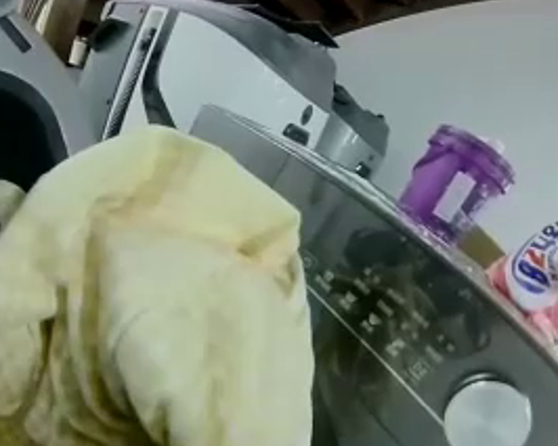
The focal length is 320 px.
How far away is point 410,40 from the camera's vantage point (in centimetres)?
161.4

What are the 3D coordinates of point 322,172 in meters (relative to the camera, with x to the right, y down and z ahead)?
(0.040, -0.047, 0.304)

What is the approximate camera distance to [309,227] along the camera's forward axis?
0.30m

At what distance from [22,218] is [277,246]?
0.309 feet

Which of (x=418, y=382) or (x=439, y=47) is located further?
(x=439, y=47)

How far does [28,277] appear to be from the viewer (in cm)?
8.7

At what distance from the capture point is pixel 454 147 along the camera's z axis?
536 millimetres

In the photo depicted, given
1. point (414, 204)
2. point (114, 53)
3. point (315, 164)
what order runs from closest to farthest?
point (315, 164)
point (414, 204)
point (114, 53)

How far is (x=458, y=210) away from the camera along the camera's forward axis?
1.749ft

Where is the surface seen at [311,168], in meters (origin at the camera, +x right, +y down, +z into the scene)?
(0.031, -0.052, 0.311)

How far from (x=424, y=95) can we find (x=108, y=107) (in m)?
1.46

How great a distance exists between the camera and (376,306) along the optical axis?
254 mm

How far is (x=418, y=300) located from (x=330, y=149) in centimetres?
112.8

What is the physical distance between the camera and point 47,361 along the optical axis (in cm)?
8.6

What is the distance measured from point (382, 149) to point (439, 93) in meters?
0.44

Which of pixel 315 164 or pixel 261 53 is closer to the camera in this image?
pixel 315 164

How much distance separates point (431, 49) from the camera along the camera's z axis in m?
1.55

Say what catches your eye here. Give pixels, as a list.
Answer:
- cloth (143,333)
